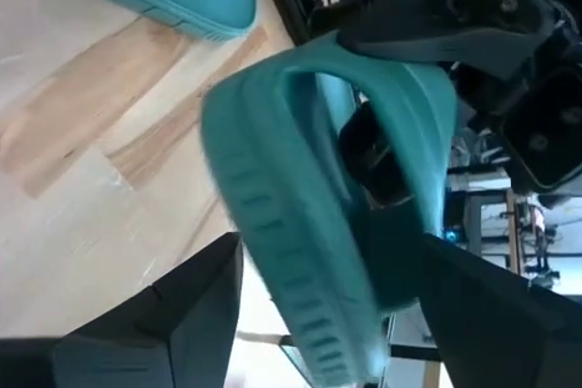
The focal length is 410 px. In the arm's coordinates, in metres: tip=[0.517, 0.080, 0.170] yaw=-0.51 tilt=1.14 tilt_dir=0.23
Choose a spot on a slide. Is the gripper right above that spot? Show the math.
Slide: pixel (314, 245)
Spot straight below the gripper: (16, 271)
Gap right in the image ≈ -0.011 m, ignoring height (the point only appears right of the landing spot because of the viewpoint)
Gap up in the image ≈ -0.001 m
Image right, in the arm's axes = (cos(yaw), sin(yaw)) = (cos(-0.51), sin(-0.51)) = (0.873, -0.488)
Image up, in the arm's axes = (-sin(yaw), cos(yaw)) = (0.488, 0.873)
Move = gap right × image right + gap up × image up = -0.011 × (0.873, -0.488) + (-0.001) × (0.488, 0.873) = (-0.010, 0.004) m
Target = tip + move = (0.517, 0.080) + (-0.010, 0.004) = (0.507, 0.084) m
Distance to move = √((-0.010)² + 0.004²) = 0.011 m
Lined up (within 0.02 m)? 0.011 < 0.02, so yes
